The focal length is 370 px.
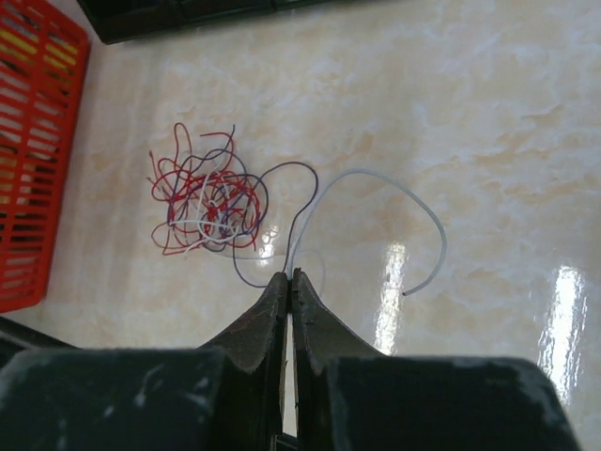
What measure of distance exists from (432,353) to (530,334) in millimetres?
72

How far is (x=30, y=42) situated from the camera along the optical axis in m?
0.428

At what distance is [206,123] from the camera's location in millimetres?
411

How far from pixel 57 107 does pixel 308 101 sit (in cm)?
34.5

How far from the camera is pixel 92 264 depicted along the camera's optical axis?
1.539 ft

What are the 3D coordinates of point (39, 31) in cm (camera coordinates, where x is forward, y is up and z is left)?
(43.7, 23.6, 31.2)

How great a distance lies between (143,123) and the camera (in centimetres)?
45.1

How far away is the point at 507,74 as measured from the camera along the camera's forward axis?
0.289m

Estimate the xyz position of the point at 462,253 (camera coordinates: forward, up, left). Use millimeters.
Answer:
(293, -20, -130)

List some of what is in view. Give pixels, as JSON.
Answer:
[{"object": "dark strand", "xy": [316, 179]}, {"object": "white cable", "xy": [416, 199]}]

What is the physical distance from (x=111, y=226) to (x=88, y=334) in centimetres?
14.0

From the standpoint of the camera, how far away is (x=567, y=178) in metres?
0.268

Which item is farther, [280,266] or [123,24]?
[123,24]

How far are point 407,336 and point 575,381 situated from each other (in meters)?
0.117

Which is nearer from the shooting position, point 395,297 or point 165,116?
point 395,297

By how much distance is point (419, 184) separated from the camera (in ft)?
1.020

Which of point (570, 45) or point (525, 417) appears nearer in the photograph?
point (525, 417)

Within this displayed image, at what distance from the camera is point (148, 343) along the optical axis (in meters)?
0.420
